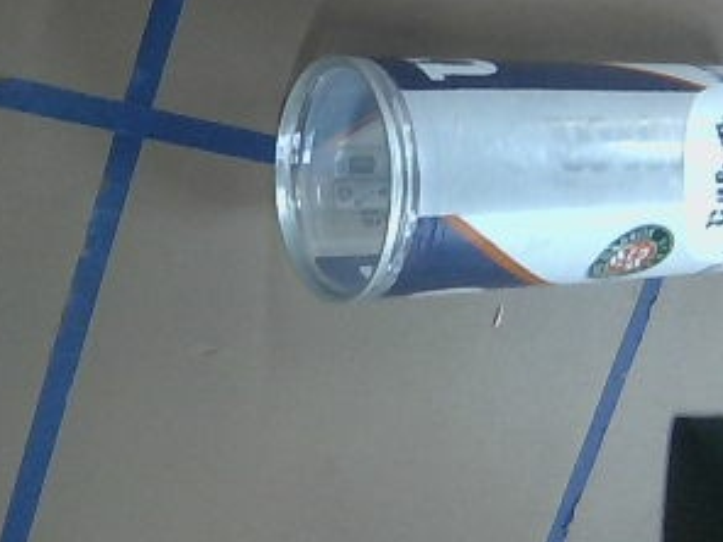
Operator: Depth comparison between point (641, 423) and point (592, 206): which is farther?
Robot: point (641, 423)
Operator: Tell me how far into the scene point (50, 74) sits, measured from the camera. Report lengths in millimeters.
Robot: 330 mm
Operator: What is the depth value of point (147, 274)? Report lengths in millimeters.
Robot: 369 mm
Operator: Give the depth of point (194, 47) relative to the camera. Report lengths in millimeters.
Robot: 350 mm
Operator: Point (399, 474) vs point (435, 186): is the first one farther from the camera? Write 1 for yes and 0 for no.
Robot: 1
